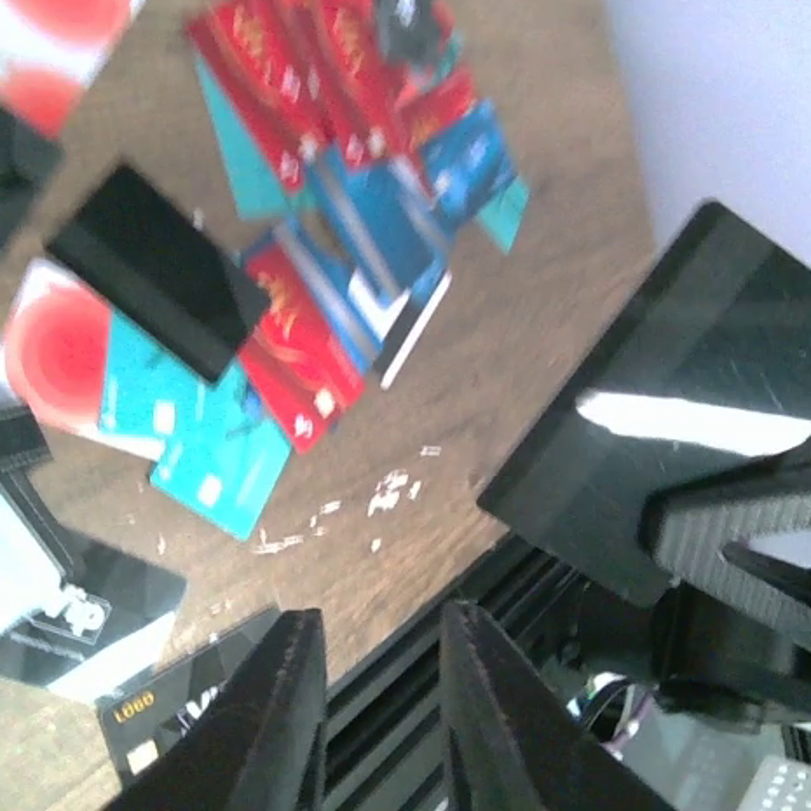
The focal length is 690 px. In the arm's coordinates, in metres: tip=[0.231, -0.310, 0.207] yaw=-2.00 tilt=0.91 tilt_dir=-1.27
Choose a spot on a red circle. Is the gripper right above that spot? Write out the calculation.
Red circle: at (56, 340)
Spot straight below the gripper: (8, 554)
Error right in the image: about 0.015 m
Error up in the image: about 0.075 m
Image right, in the arm's axes = (cos(yaw), sin(yaw)) = (cos(-2.00), sin(-2.00)) = (-0.416, -0.909)
Image up, in the arm's axes = (-sin(yaw), cos(yaw)) = (0.909, -0.416)
Move = error right * image right + error up * image up = 0.015 * (-0.416, -0.909) + 0.075 * (0.909, -0.416) = (0.062, -0.045) m
Goal = tip + move = (0.231, -0.310) + (0.062, -0.045) = (0.293, -0.355) m
Length of the move = sqrt(0.062^2 + (-0.045)^2) = 0.077 m
Lined up (within 0.02 m)? 0.077 >= 0.02, so no
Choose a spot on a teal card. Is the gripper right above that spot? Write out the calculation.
Teal card: at (224, 461)
Spot straight below the gripper: (8, 554)
Error right in the image: about 0.087 m
Error up in the image: about 0.032 m
Image right, in the arm's axes = (cos(yaw), sin(yaw)) = (cos(-2.00), sin(-2.00)) = (-0.416, -0.909)
Image up, in the arm's axes = (-sin(yaw), cos(yaw)) = (0.909, -0.416)
Move = error right * image right + error up * image up = 0.087 * (-0.416, -0.909) + 0.032 * (0.909, -0.416) = (-0.007, -0.092) m
Goal = tip + move = (0.231, -0.310) + (-0.007, -0.092) = (0.224, -0.402) m
Length of the move = sqrt((-0.007)^2 + (-0.092)^2) = 0.092 m
Lined up (within 0.02 m)? 0.092 >= 0.02, so no
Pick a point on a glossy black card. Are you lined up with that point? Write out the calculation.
Glossy black card: at (719, 367)
Spot straight below the gripper: (8, 554)
Error right in the image: about 0.089 m
Error up in the image: about 0.047 m
Image right, in the arm's axes = (cos(yaw), sin(yaw)) = (cos(-2.00), sin(-2.00)) = (-0.416, -0.909)
Image up, in the arm's axes = (-sin(yaw), cos(yaw)) = (0.909, -0.416)
Move = error right * image right + error up * image up = 0.089 * (-0.416, -0.909) + 0.047 * (0.909, -0.416) = (0.006, -0.100) m
Goal = tip + move = (0.231, -0.310) + (0.006, -0.100) = (0.237, -0.410) m
Length of the move = sqrt(0.006^2 + (-0.100)^2) = 0.100 m
Lined up (within 0.02 m)? 0.100 >= 0.02, so no
